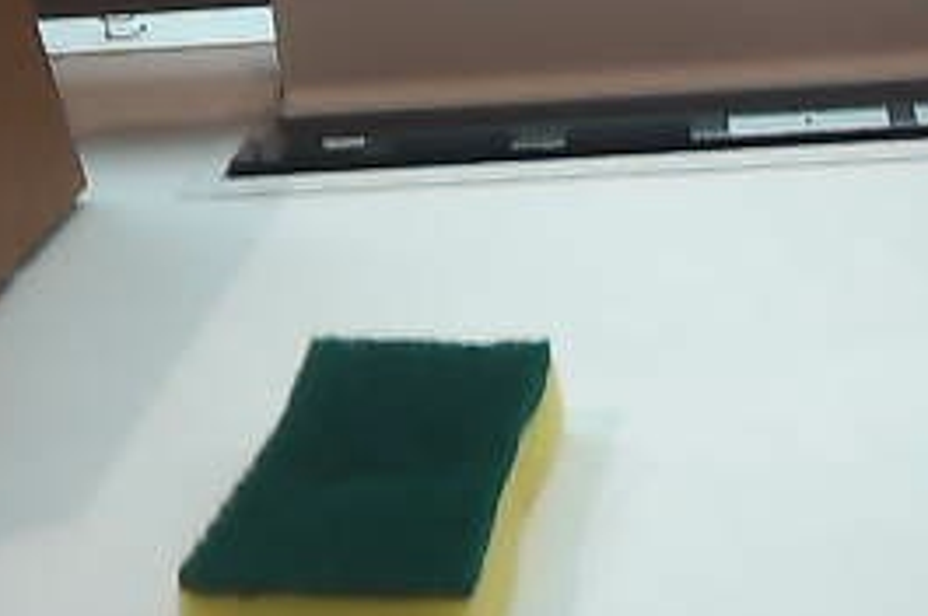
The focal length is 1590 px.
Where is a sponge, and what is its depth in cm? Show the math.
Pixel: (355, 565)
Opposite edges: (220, 510), (525, 519)
Span in the image = √((525 - 220)² + (519 - 510)²) = 305 px
True span ≈ 7.4 cm
Depth = focal length · true span / span in the image = 1590 · 7.4 / 305 = 38.6 cm
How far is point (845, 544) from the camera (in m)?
0.40
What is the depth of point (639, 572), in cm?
39.7
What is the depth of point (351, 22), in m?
0.69
